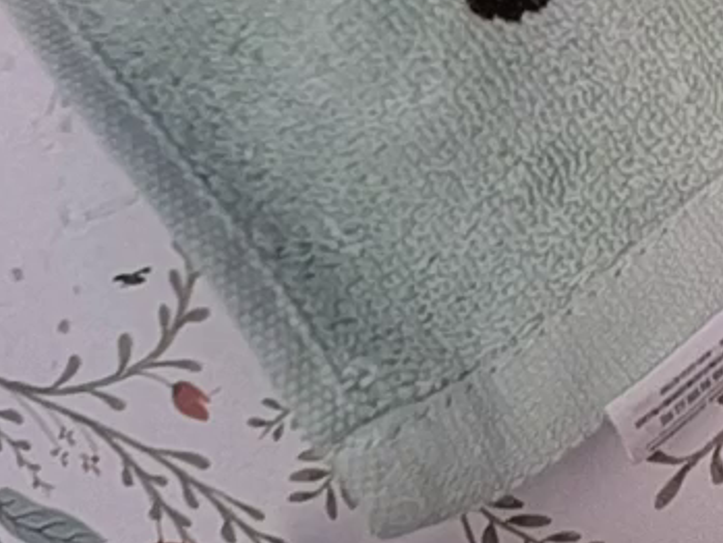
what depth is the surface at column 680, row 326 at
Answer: 81 mm
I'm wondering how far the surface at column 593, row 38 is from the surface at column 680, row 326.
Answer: 36 mm
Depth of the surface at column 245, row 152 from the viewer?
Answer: 87 mm
